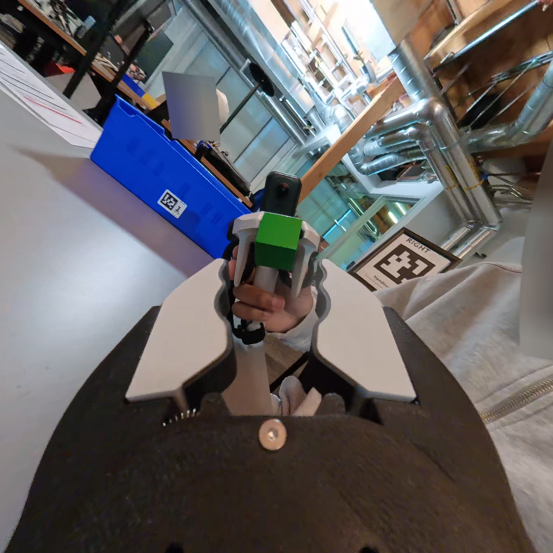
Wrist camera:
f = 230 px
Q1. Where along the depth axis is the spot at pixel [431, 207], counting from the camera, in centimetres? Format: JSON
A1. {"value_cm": 292.5}

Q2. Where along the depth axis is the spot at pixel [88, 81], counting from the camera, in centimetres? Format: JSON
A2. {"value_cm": 226.7}

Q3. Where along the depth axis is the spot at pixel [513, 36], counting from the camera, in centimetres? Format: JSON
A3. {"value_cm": 205.7}

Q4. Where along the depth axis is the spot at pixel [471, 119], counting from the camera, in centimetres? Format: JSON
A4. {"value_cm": 248.4}

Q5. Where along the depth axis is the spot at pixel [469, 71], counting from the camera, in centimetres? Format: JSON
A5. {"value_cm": 252.1}

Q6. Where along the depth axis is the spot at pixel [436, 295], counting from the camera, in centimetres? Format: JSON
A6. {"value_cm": 36.0}

